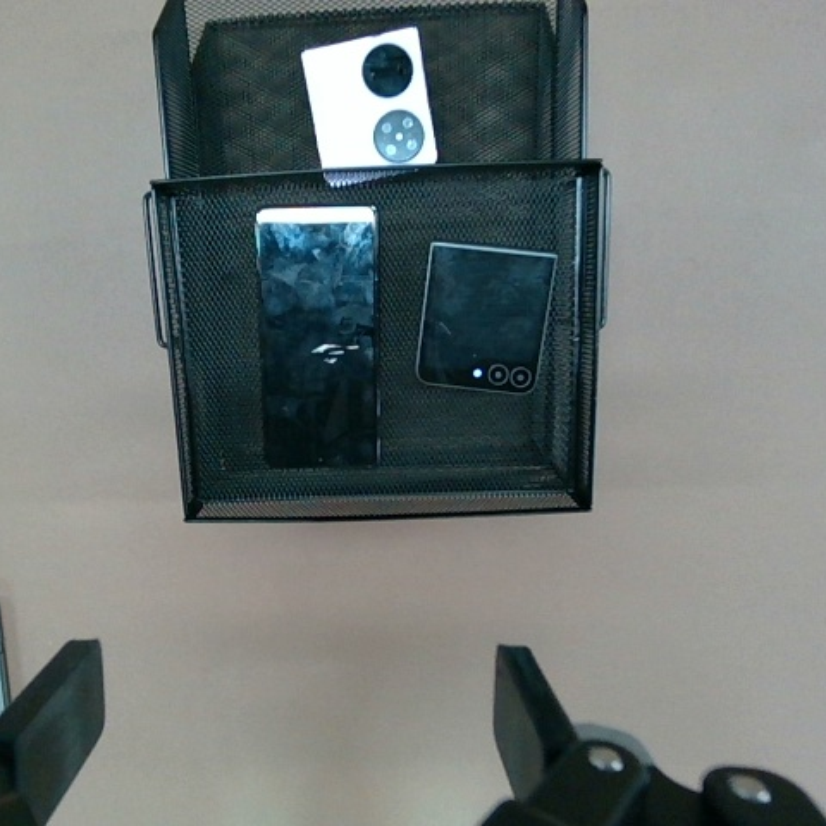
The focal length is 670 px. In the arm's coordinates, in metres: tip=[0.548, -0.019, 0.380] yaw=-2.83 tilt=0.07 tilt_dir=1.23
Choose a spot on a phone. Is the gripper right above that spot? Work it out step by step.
Phone: at (315, 250)
Where the gripper would land: (344, 442)
Gap right in the picture: about -0.014 m
Gap up in the picture: about 0.115 m
Picture right, in the arm's axes = (cos(yaw), sin(yaw)) = (cos(-2.83), sin(-2.83)) = (-0.952, -0.307)
Picture up, in the arm's axes = (-sin(yaw), cos(yaw)) = (0.307, -0.952)
Move = gap right * picture right + gap up * picture up = -0.014 * (-0.952, -0.307) + 0.115 * (0.307, -0.952) = (0.049, -0.105) m
Goal = tip + move = (0.548, -0.019) + (0.049, -0.105) = (0.597, -0.124) m
Distance to move = sqrt(0.049^2 + (-0.105)^2) = 0.116 m
Lined up (within 0.02 m)? 0.116 >= 0.02, so no
